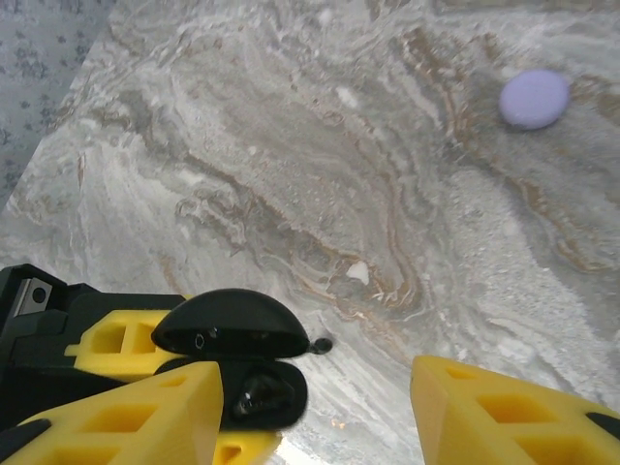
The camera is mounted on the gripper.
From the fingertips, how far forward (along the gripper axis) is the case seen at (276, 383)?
15 millimeters
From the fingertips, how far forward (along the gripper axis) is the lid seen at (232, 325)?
17 millimeters
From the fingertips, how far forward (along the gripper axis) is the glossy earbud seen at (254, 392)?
12 millimeters
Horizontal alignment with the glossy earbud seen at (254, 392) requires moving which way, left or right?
Left
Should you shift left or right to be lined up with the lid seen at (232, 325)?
Left
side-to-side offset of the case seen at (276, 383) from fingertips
12 millimeters left
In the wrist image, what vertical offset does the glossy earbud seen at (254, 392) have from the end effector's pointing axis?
19 millimeters down
